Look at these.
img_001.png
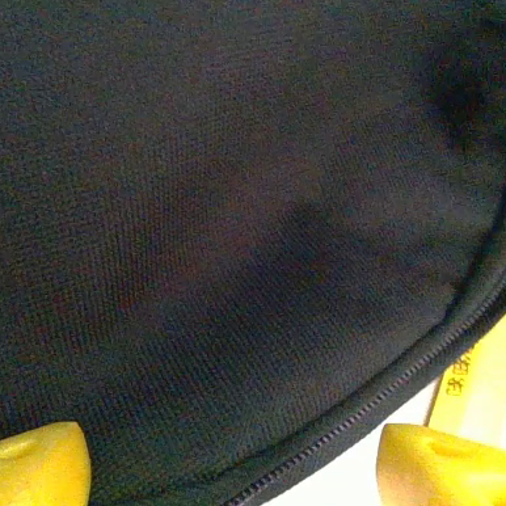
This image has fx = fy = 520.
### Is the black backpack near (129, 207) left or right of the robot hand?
Looks like left.

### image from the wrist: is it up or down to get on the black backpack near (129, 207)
Up.

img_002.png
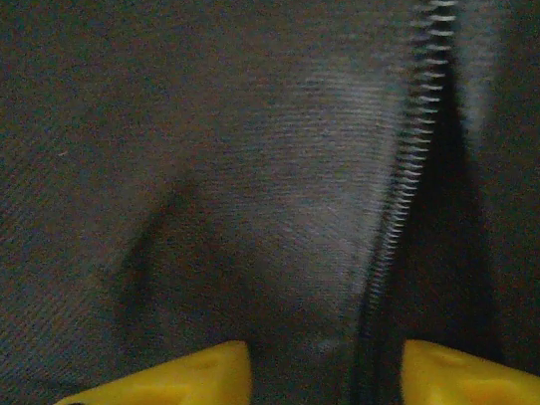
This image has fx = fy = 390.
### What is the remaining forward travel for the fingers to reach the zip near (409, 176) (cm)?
Around 1.1 cm to go.

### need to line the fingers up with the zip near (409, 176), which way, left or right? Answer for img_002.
My answer: right.

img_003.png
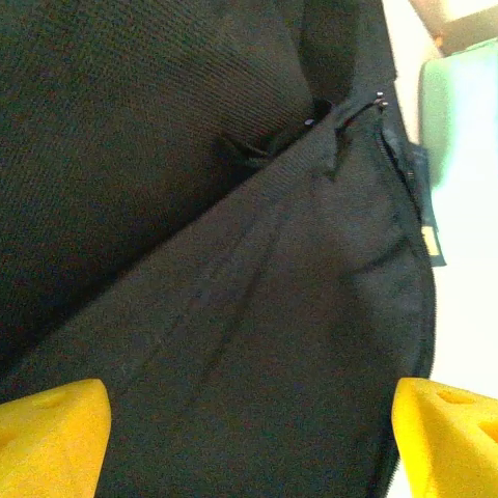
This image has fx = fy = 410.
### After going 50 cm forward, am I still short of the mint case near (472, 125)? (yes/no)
no

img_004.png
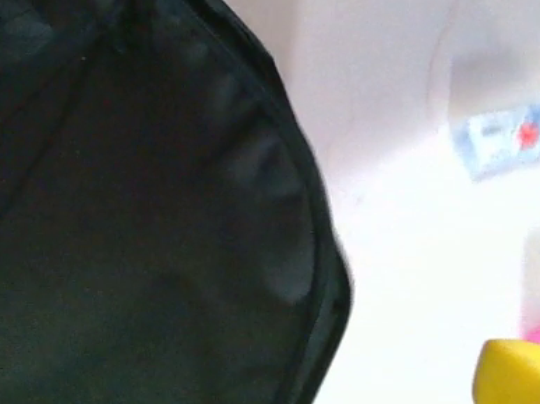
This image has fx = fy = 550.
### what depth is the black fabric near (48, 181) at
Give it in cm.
Somewhere near 23.2 cm.

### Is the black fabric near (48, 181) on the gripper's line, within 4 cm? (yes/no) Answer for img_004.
no

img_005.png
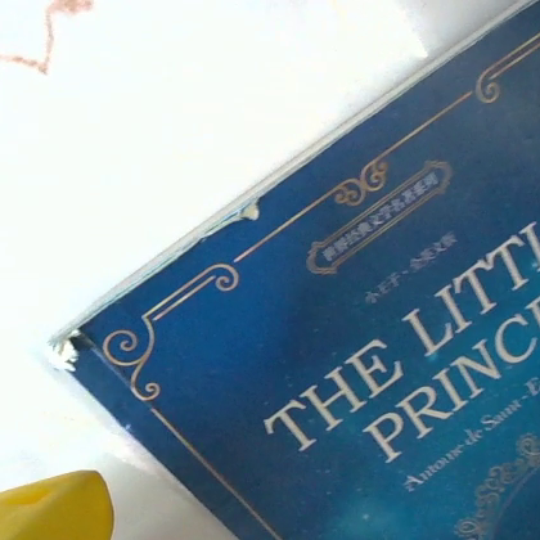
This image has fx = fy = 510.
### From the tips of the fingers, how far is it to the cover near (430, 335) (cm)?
My estimate: 5.0 cm.

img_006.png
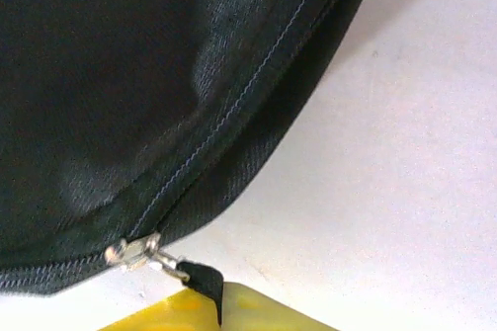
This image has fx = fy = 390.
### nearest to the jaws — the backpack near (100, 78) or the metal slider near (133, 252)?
That would be the metal slider.

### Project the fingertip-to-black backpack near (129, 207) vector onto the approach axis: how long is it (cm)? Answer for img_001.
4.0 cm.

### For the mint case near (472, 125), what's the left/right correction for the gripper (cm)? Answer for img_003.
Roughly 22.7 cm to the right.

